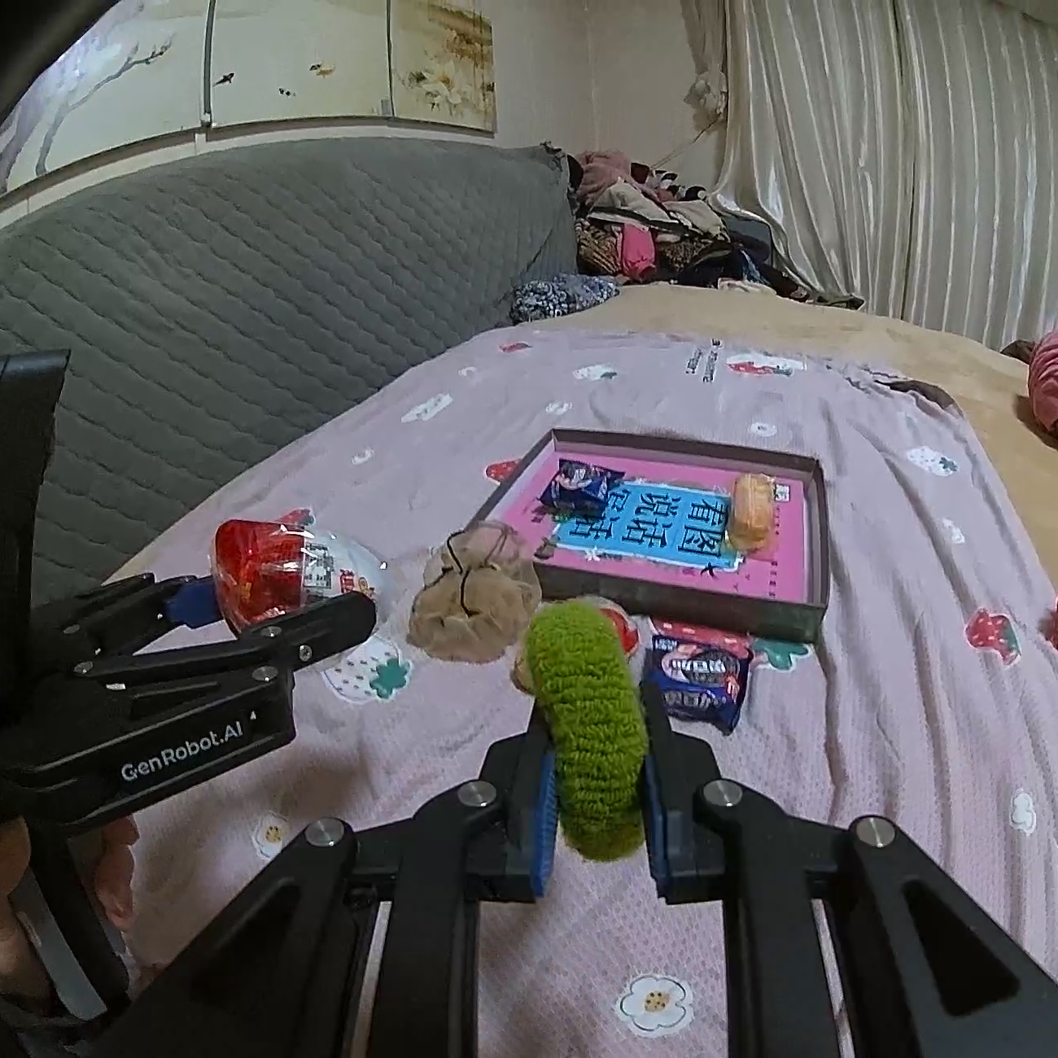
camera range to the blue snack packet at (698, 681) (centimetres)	29
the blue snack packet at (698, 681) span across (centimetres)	6
